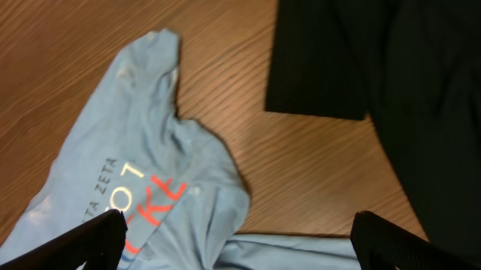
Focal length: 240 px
In the left-right direction, the blue cloth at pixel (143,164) is displaced from the claw by 13.8 cm to the left.
The axial distance from the jaws to the blue cloth is 22.7 cm.
